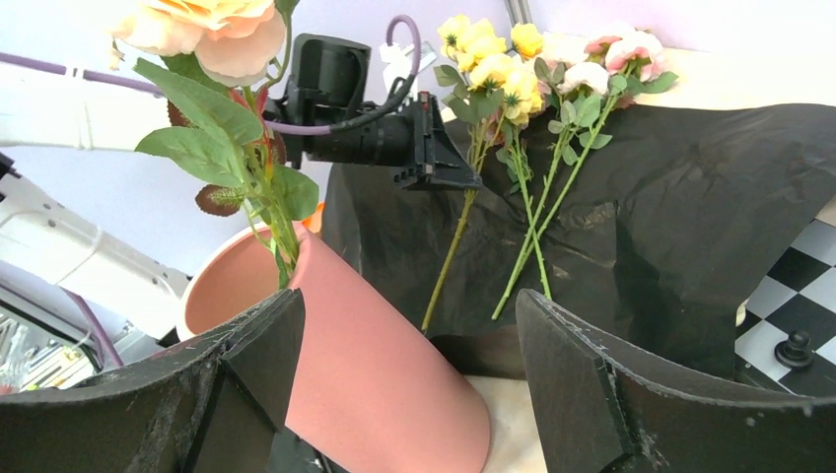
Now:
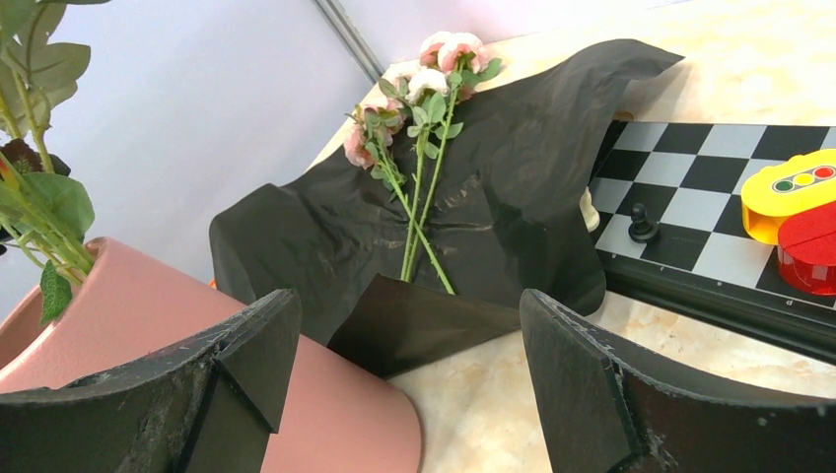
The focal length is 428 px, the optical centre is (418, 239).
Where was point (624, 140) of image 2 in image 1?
[805, 240]
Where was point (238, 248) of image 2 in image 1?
[355, 194]
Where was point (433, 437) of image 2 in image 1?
[498, 449]
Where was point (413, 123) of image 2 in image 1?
[557, 118]
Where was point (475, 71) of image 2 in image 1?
[642, 79]
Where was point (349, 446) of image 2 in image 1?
[436, 447]
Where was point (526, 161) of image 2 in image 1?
[680, 219]
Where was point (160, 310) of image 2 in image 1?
[337, 313]
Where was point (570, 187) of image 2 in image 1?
[731, 284]
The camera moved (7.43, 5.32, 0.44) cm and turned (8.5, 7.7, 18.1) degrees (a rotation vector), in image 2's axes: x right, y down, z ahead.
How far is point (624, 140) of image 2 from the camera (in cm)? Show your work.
Same point in image 1: (805, 240)
Lens distortion: small
Corrected for the turn = (805, 240) rotated by (-8.5, -7.7, -18.1) degrees = (702, 200)
Disparity in x = 702 - 624 = 78 px
Pixels from centre = 702 - 418 = 284 px
Depth = (focal length * move right - pixels from centre * move ahead) / disparity = (428 * 7.43 - 284 * 0.44) / 78 = (3180.04 - 124.96) / 78 = 3055.08 / 78 = 39.2 cm
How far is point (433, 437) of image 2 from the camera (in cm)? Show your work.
Same point in image 1: (498, 449)
Lens distortion: small
Corrected for the turn = (498, 449) rotated by (-8.5, -7.7, -18.1) degrees = (519, 497)
Disparity in x = 519 - 433 = 86 px
Pixels from centre = 519 - 418 = 101 px
Depth = (focal length * move right - pixels from centre * move ahead) / disparity = (428 * 7.43 - 101 * 0.44) / 86 = (3180.04 - 44.44) / 86 = 3135.6 / 86 = 36.5 cm
